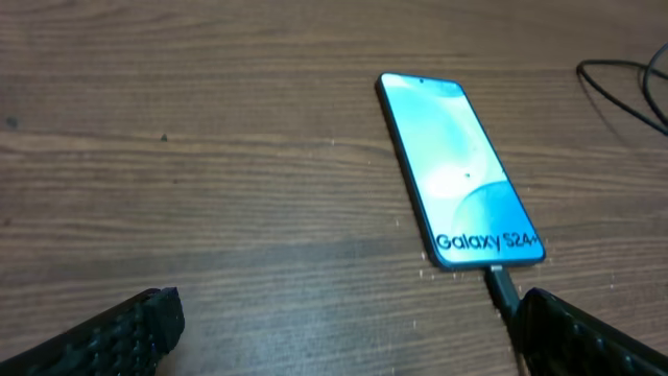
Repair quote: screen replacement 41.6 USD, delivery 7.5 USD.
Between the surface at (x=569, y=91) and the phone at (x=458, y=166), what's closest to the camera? the phone at (x=458, y=166)
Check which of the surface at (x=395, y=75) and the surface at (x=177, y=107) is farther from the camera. the surface at (x=395, y=75)
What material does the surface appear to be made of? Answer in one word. Wood
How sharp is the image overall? Slightly soft and blurry
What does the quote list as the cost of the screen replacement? The screen replacement is listed at 41.6 USD.
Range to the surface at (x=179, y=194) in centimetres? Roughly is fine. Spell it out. seventeen centimetres
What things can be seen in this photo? A phone with its screen lit, a cable plugged into it, another black cable, and two dark textured gripper fingers are on or above a brown wood-grain surface.
